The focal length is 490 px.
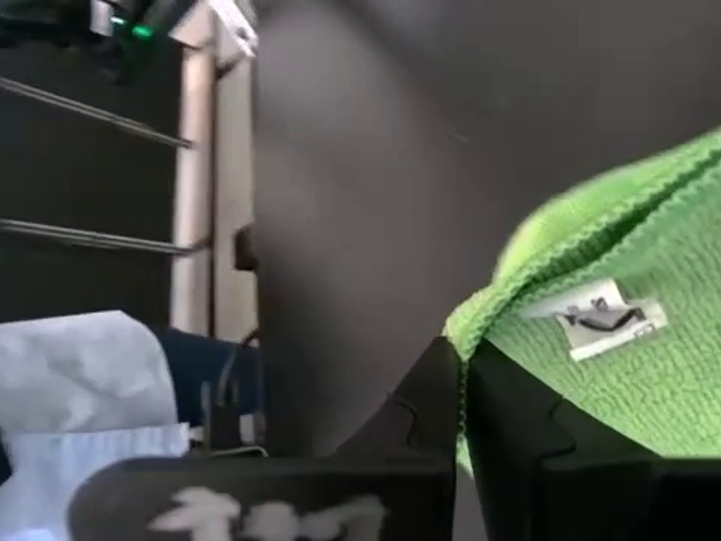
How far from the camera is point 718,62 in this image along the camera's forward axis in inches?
6.08

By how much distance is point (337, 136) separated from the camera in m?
0.301

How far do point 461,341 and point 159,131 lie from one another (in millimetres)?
2648

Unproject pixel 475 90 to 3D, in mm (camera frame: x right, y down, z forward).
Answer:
(55, -86, 229)

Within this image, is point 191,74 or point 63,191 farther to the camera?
point 191,74

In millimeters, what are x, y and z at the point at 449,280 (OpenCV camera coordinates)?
(43, 5, 228)

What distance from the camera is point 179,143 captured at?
2508 millimetres

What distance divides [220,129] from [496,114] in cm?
237.0

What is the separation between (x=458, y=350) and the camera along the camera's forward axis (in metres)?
0.094

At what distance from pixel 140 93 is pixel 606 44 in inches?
103.23

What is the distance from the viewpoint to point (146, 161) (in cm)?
239.3

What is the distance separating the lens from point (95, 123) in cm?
226.8

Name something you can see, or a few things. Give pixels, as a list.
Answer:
- white tag (606,319)

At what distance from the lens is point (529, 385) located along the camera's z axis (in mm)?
76

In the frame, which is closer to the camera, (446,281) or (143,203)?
(446,281)

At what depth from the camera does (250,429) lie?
1.024 ft

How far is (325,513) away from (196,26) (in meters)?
3.051

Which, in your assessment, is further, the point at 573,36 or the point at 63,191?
the point at 63,191
